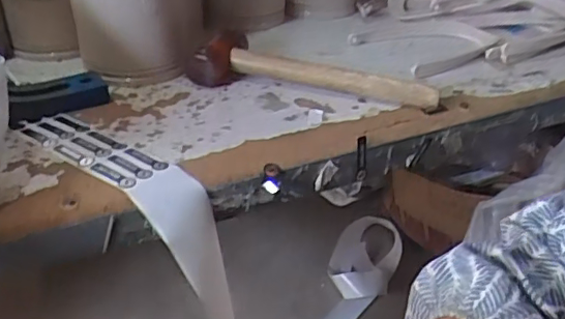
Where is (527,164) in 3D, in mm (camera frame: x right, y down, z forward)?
(555, 11, 1311)

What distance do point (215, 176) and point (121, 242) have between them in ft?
0.340

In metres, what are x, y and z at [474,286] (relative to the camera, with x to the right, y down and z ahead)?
(0.118, 0.078, 0.356)

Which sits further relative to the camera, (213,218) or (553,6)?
(553,6)

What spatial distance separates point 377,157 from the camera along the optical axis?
2.009 feet

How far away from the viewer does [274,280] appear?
4.776 feet

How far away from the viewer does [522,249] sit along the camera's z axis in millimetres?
402

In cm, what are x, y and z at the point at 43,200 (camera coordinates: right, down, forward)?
(-20.4, 3.5, 49.4)

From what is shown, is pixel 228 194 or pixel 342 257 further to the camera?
pixel 342 257

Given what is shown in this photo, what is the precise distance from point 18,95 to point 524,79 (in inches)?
24.20

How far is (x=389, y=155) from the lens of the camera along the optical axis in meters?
0.620

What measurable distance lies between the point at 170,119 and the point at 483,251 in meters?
0.373

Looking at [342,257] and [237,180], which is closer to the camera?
[237,180]

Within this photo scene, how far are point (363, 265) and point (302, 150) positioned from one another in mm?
878

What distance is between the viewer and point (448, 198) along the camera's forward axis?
1.285m

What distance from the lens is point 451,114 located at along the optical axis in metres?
0.668

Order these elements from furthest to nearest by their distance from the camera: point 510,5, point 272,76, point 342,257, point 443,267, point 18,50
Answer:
1. point 342,257
2. point 510,5
3. point 18,50
4. point 272,76
5. point 443,267

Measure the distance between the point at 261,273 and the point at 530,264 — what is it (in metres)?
1.087

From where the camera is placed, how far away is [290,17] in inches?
35.99

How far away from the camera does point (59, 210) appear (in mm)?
480

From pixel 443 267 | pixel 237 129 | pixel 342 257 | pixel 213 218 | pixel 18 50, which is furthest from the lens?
pixel 342 257

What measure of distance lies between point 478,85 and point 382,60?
152 mm

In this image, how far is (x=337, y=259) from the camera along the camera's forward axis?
1.508m
